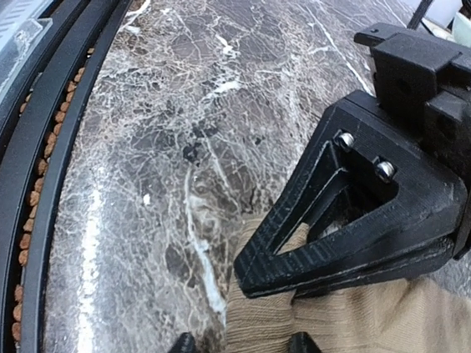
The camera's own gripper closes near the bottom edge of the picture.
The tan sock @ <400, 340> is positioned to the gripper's right.
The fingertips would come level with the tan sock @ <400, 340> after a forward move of 13 mm.
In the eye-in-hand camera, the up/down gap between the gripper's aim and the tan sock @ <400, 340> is 25 mm down.
